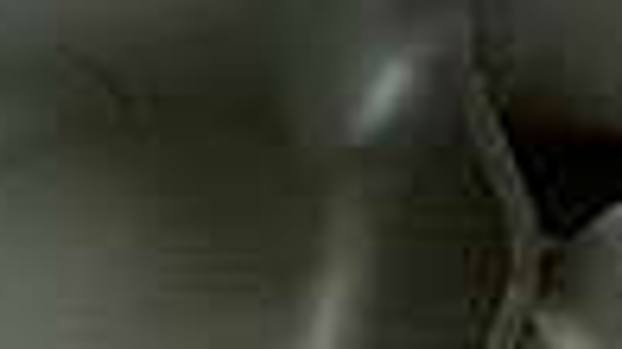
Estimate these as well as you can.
Input: Need depth of point (593, 60) from the camera.
Output: 0.224 m
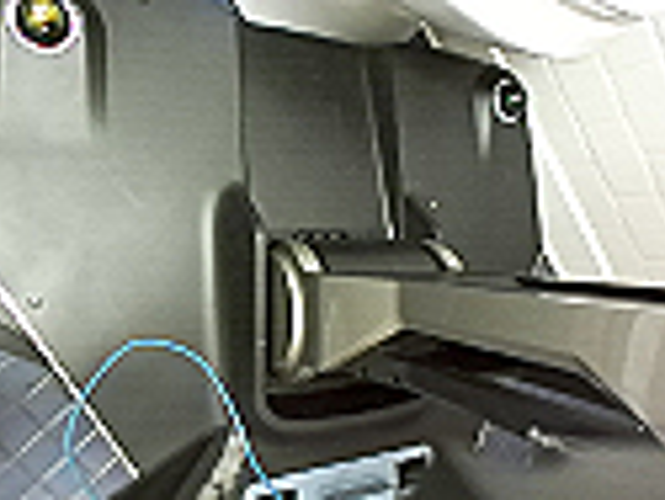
Input: Need depth of point (2, 279) from the camera.
Output: 0.337 m
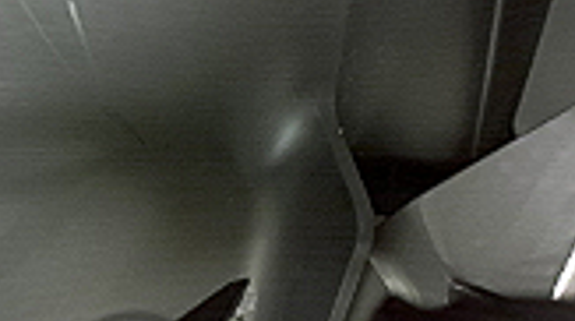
Input: Need depth of point (470, 15) from the camera.
Output: 0.254 m
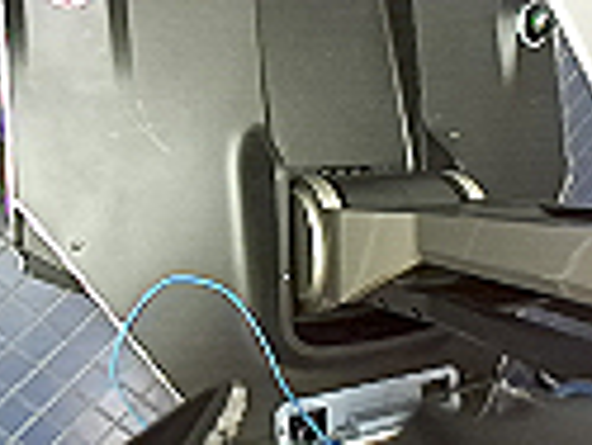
Input: Need depth of point (92, 205) from the camera.
Output: 0.357 m
